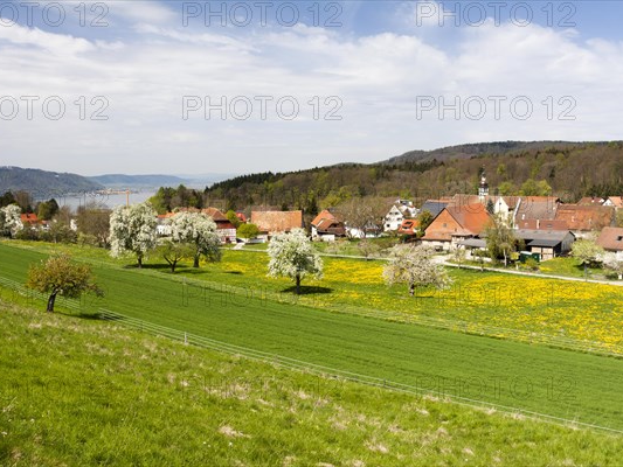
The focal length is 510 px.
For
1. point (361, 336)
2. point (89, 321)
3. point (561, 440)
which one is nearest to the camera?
point (561, 440)

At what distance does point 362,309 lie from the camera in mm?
47468

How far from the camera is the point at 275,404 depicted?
16.2m

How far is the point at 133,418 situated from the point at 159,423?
581 mm

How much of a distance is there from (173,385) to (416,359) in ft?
65.6

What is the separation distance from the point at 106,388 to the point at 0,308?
14344mm

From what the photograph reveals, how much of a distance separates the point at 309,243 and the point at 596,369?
34316 millimetres

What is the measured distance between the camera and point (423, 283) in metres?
58.8

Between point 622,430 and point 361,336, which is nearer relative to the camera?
point 622,430

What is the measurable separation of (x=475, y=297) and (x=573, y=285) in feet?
45.2

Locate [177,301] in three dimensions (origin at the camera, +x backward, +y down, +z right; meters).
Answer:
(-47.25, 6.40, -12.56)

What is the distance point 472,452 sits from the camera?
15.1 m

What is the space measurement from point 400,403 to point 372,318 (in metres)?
25.1

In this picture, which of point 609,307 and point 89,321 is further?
point 609,307

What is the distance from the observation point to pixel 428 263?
58.6m

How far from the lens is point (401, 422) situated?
17265 mm

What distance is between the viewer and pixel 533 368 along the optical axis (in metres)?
31.6

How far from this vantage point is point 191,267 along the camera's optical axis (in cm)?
7514

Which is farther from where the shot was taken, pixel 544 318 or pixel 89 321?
pixel 544 318

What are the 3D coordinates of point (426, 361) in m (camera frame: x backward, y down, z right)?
(-31.87, 7.96, 7.10)

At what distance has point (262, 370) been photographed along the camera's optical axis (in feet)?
72.7

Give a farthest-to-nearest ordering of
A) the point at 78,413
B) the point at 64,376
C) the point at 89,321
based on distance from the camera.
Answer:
the point at 89,321 > the point at 64,376 > the point at 78,413

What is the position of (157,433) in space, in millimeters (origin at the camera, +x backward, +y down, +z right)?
(-10876, 4318, -3323)
